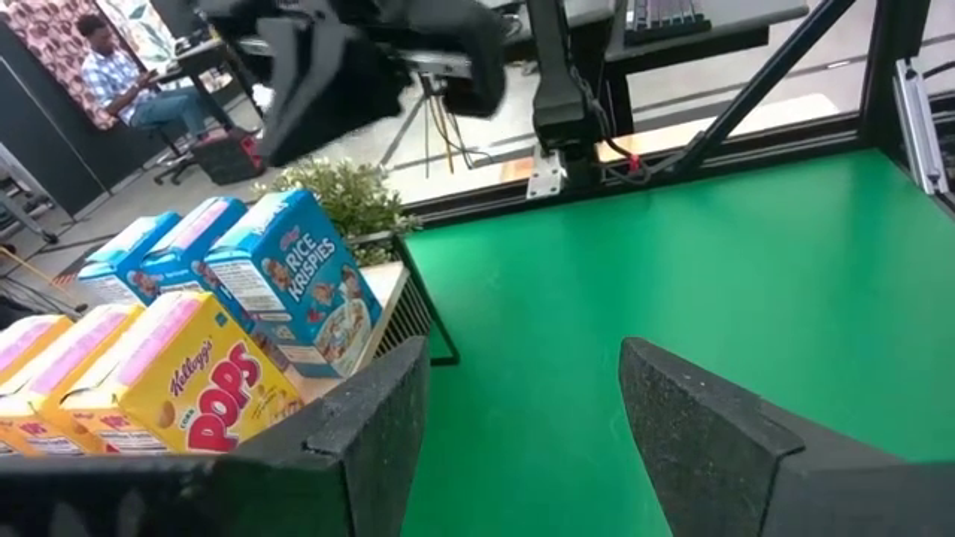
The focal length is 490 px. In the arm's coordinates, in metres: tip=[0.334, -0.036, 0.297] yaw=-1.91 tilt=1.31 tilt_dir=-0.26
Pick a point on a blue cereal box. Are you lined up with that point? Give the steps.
Blue cereal box: at (279, 260)
Spot straight below the gripper: below the image
Gap right in the image ≈ -0.155 m
Gap up in the image ≈ 0.168 m
Image right, in the arm's axes = (cos(yaw), sin(yaw)) = (cos(-1.91), sin(-1.91)) = (-0.333, -0.943)
Image up, in the arm's axes = (-sin(yaw), cos(yaw)) = (0.943, -0.333)
Move = gap right × image right + gap up × image up = -0.155 × (-0.333, -0.943) + 0.168 × (0.943, -0.333) = (0.210, 0.090) m
Target = tip + move = (0.334, -0.036) + (0.210, 0.090) = (0.544, 0.054) m
Length of the move = √(0.210² + 0.090²) = 0.228 m
Lined up (within 0.02 m)? 0.228 ≥ 0.02, so no
